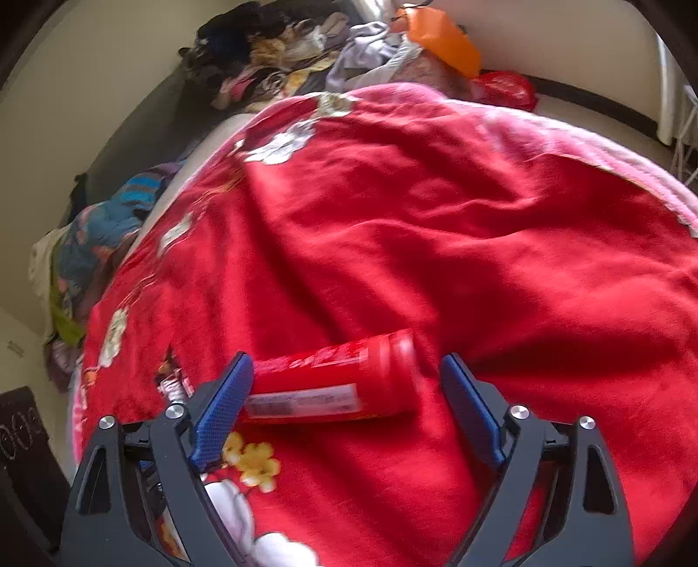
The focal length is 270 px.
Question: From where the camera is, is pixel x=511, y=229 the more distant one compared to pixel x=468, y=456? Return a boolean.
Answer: true

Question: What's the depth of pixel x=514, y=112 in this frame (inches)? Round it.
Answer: 6 inches

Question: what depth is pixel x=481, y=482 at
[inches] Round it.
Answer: 3 inches

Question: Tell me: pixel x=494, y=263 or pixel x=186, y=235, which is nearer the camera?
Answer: pixel x=494, y=263

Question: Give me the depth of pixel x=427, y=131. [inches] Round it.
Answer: 6 inches

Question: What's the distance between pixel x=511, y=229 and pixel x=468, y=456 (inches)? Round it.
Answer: 4 inches

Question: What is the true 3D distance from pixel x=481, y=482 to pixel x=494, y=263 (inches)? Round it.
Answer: 3 inches

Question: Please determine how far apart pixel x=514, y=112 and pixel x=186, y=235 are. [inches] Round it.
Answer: 16 inches

